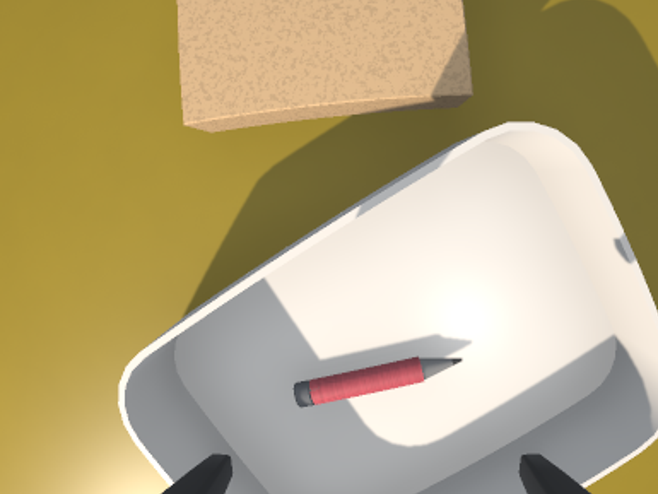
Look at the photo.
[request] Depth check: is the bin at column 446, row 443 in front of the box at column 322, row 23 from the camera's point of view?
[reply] no
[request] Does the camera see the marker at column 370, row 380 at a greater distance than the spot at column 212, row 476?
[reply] yes
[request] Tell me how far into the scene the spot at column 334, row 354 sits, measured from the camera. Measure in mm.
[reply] Looks like 268 mm.
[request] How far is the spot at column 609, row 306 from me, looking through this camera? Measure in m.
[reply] That's 0.241 m.
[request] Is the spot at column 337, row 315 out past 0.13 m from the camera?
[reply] yes
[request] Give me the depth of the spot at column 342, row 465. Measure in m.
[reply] Roughly 0.277 m.
